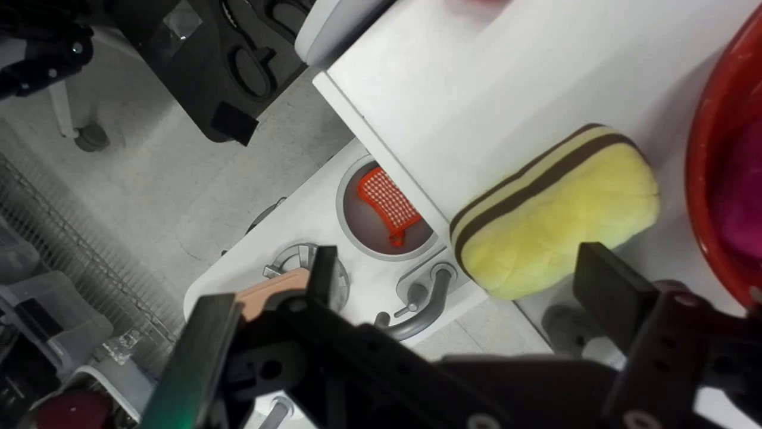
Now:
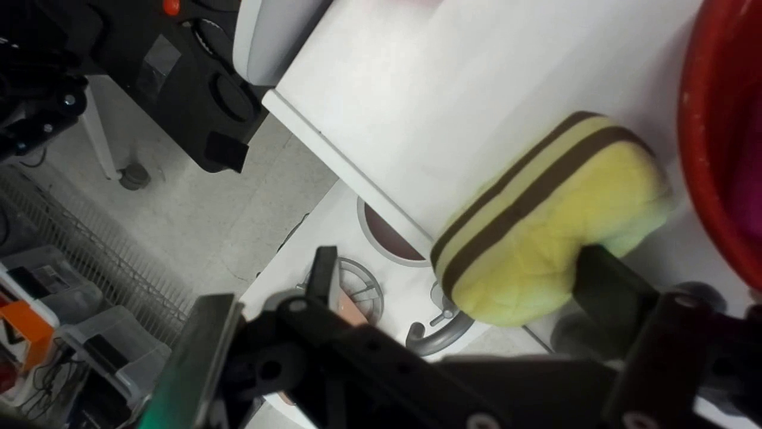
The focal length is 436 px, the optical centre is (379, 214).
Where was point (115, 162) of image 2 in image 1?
[73, 120]
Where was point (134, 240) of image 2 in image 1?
[81, 204]
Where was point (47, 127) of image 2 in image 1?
[52, 72]
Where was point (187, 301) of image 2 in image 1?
[132, 274]
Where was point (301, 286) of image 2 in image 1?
[269, 267]
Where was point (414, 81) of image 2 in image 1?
[456, 83]
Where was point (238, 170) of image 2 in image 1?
[244, 144]
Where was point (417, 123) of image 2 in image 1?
[454, 120]
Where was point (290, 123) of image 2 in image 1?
[337, 104]
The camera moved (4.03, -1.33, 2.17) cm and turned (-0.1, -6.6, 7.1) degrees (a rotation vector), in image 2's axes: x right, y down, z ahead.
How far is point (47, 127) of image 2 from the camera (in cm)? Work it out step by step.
Same point in image 1: (52, 72)
Lens distortion: small
Corrected for the turn = (52, 72) rotated by (0.1, 6.6, -7.1) degrees = (111, 117)
Disparity in x = 111 - 47 = 64 px
Pixels from centre = 111 - 379 = -268 px
Depth = (focal length * move right - pixels from centre * move ahead) / disparity = (436 * 4.03 - (-268) * 2.17) / 64 = (1757.08 - (-581.56)) / 64 = 2338.64 / 64 = 36.5 cm
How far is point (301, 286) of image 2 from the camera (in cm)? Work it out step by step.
Same point in image 1: (269, 267)
Lens distortion: small
Corrected for the turn = (269, 267) rotated by (0.1, 6.6, -7.1) degrees = (328, 275)
Disparity in x = 328 - 301 = 27 px
Pixels from centre = 328 - 379 = -51 px
Depth = (focal length * move right - pixels from centre * move ahead) / disparity = (436 * 4.03 - (-51) * 2.17) / 27 = (1757.08 - (-110.67)) / 27 = 1867.75 / 27 = 69.2 cm
